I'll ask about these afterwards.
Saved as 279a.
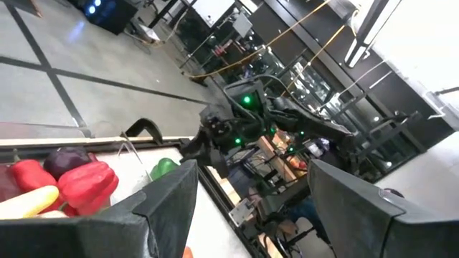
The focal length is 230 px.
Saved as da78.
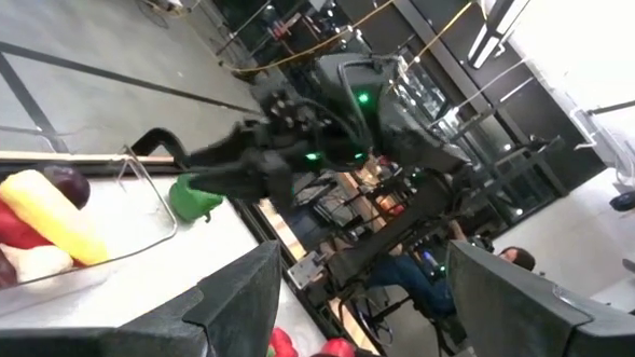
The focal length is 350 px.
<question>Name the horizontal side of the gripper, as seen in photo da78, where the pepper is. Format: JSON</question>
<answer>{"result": "left"}</answer>
